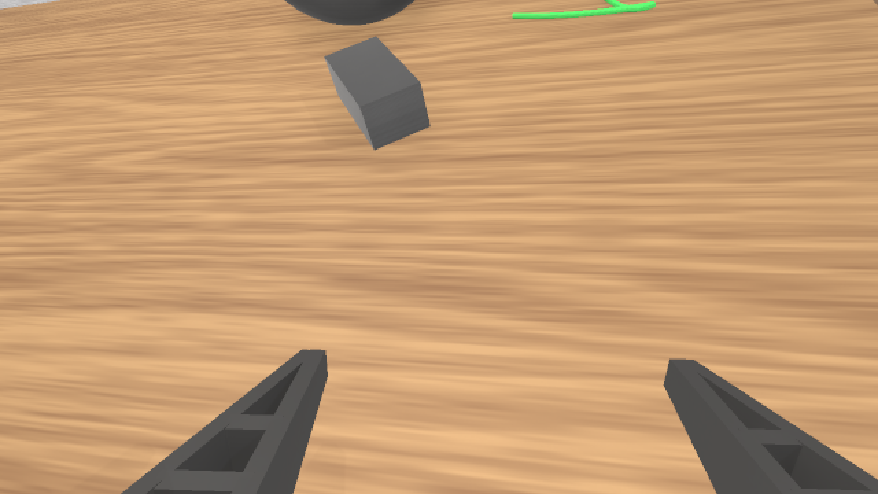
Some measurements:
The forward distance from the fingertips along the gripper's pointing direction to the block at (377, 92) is 257 millimeters.
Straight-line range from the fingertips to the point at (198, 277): 244 millimeters.
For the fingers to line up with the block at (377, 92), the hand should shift 55 millimeters left.
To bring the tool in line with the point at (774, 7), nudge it right.
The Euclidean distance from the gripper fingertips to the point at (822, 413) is 158 millimeters.
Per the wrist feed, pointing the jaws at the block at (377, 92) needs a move up.
